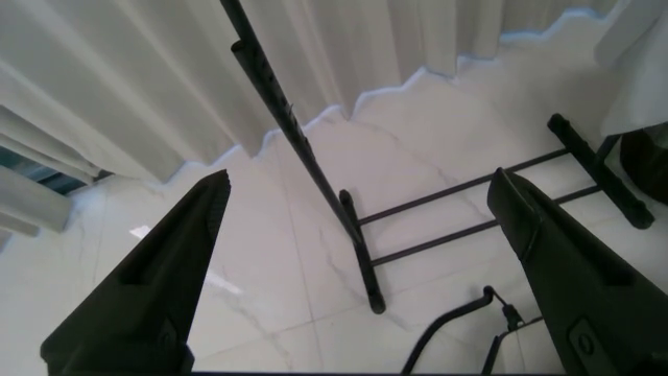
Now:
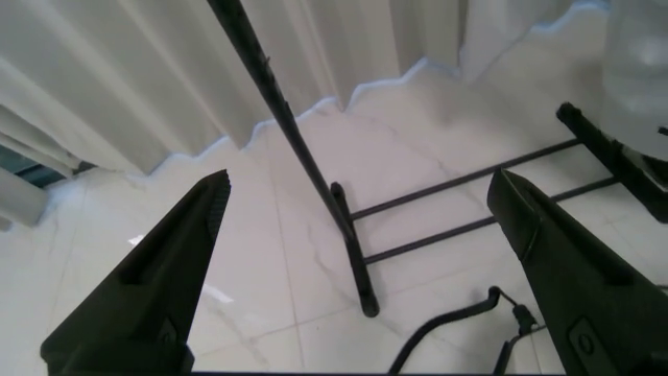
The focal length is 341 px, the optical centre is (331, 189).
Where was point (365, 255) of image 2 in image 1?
[372, 257]
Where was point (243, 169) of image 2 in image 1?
[256, 177]
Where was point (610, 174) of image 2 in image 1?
[593, 183]
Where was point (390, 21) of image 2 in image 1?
[393, 36]
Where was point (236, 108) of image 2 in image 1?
[248, 119]
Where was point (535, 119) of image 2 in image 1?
[528, 128]
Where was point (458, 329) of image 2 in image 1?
[461, 324]
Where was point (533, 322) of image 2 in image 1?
[520, 319]
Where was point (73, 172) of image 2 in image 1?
[93, 180]
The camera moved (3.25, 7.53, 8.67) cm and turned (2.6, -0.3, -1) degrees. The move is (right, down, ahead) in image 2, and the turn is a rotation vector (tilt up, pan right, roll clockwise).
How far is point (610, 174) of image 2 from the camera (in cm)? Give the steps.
In image 1: (593, 183)
Lens distortion: small
With the camera's turn undone = (593, 183) rotated by (-2.6, 0.3, 1) degrees = (596, 203)
Disparity in y = 203 - 174 = 29 px
Pixels from centre = 203 - 189 = 14 px
Depth = (focal length * move down - pixels from centre * move ahead) / disparity = (341 * 7.53 - 14 * 8.67) / 29 = (2567.73 - 121.38) / 29 = 2446.35 / 29 = 84.4 cm
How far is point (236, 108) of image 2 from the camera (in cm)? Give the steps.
In image 1: (248, 119)
Lens distortion: small
With the camera's turn undone = (248, 119) rotated by (-2.6, 0.3, 1) degrees = (252, 134)
Disparity in y = 134 - 108 = 26 px
Pixels from centre = 134 - 189 = -55 px
Depth = (focal length * move down - pixels from centre * move ahead) / disparity = (341 * 7.53 - (-55) * 8.67) / 26 = (2567.73 - (-476.85)) / 26 = 3044.58 / 26 = 117.1 cm
